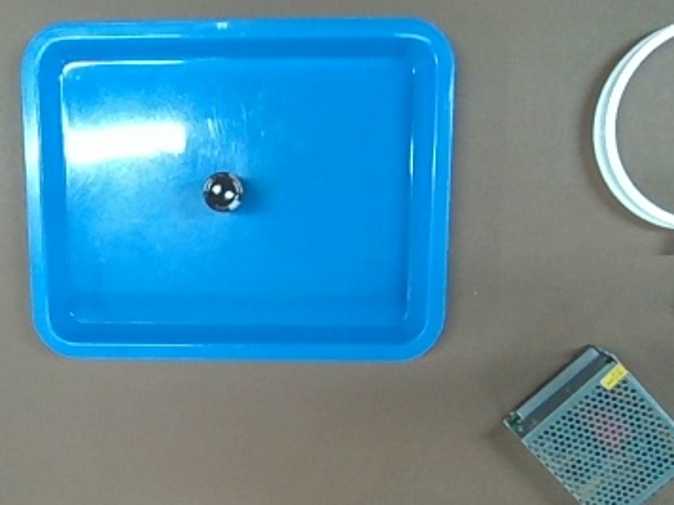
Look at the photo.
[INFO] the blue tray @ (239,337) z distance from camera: 60.9 centimetres
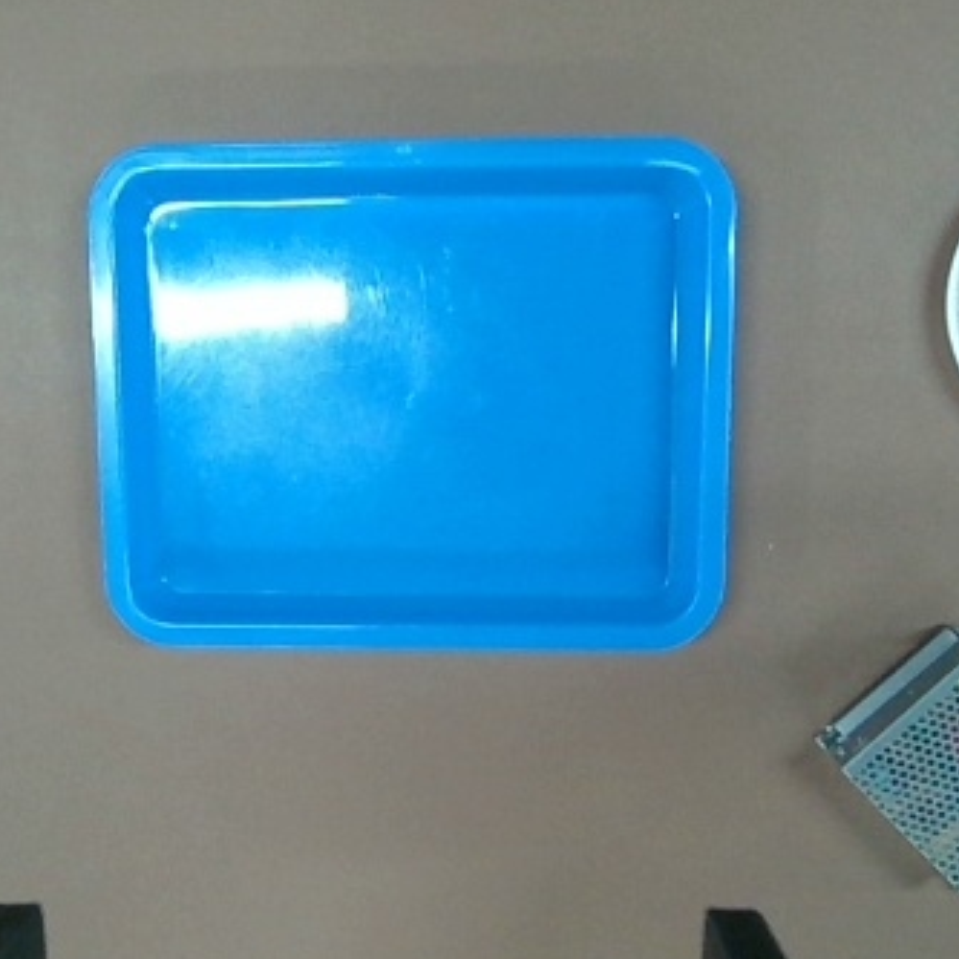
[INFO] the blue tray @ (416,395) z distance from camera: 61.0 centimetres
